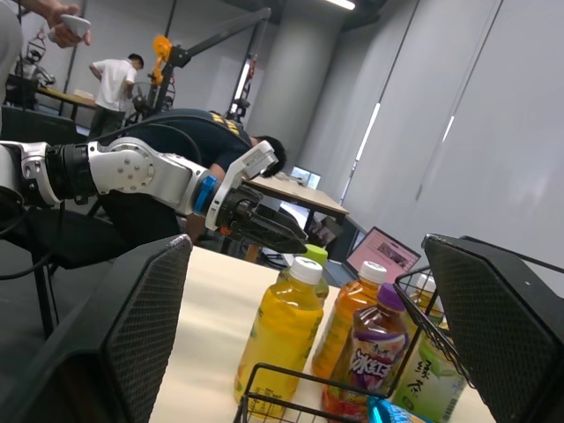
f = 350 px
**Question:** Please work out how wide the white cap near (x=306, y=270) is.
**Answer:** Approximately 1.2 in.

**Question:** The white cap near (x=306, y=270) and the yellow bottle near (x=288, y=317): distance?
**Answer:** That's roughly 1.8 in.

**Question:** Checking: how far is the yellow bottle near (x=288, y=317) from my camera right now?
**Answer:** Somewhere near 12.5 in.

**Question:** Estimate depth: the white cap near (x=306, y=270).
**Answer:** About 12.8 in from the camera.

